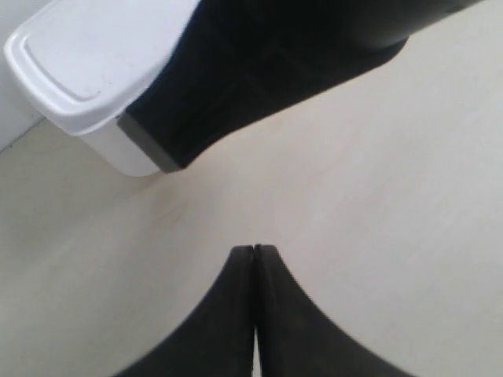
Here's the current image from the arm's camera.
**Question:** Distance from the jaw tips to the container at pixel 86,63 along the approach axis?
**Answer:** 10.9 centimetres

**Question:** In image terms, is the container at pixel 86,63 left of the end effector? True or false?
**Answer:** true

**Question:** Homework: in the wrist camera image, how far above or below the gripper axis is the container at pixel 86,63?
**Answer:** up by 5.3 centimetres

